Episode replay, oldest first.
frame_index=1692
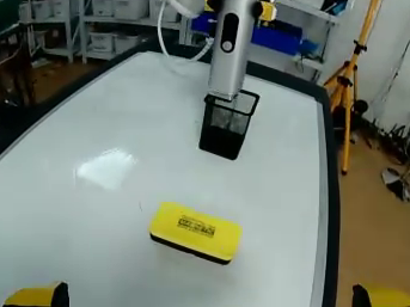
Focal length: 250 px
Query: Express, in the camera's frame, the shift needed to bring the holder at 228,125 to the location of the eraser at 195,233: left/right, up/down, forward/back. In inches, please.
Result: left: 1.9; down: 5.9; back: 3.7
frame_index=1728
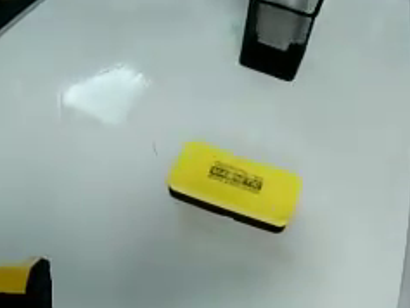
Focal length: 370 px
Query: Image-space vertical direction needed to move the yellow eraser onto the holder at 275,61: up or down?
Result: up
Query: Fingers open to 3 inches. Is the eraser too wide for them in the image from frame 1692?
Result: nope
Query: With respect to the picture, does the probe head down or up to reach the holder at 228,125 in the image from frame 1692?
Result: down
